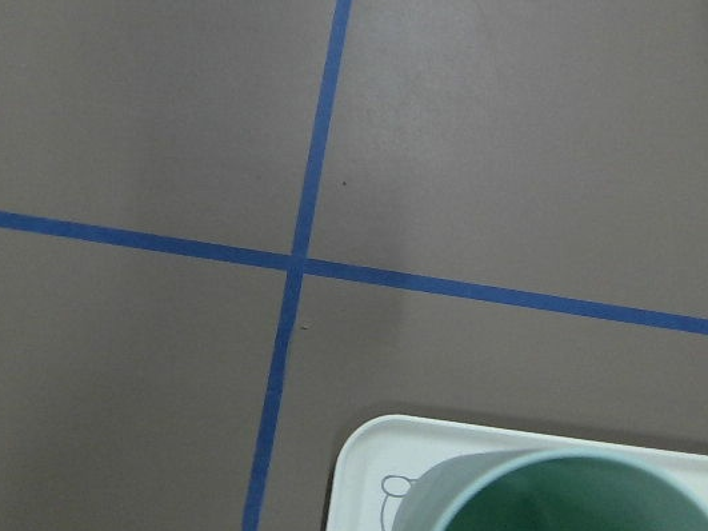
| the surface at (86,486) depth value | 33.3 cm. |
| Euclidean distance the surface at (86,486) to the surface at (218,456) | 7.1 cm. |
| estimated depth of the surface at (483,238) | 37.8 cm. |
